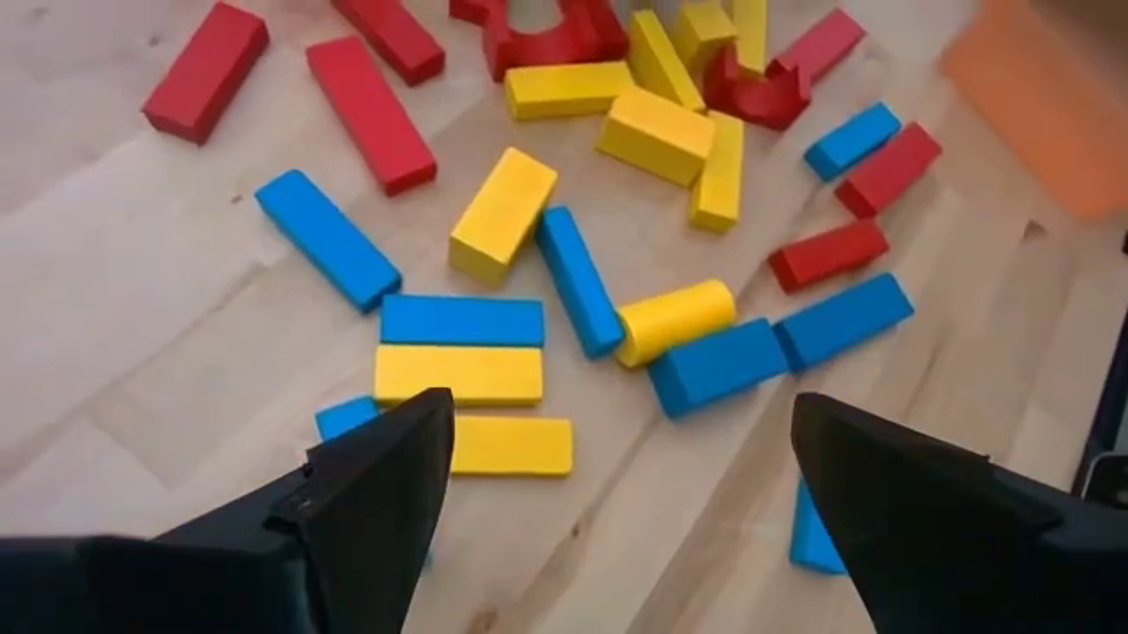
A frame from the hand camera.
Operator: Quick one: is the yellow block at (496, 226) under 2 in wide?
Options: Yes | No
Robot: Yes
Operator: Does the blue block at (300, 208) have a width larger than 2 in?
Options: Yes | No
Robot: No
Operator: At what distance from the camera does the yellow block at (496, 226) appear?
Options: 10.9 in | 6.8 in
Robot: 10.9 in
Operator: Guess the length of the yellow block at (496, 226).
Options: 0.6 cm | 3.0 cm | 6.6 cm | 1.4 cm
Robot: 6.6 cm
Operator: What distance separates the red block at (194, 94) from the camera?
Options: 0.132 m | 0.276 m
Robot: 0.276 m
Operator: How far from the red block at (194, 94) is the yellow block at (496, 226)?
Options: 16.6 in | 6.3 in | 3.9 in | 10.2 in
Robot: 6.3 in
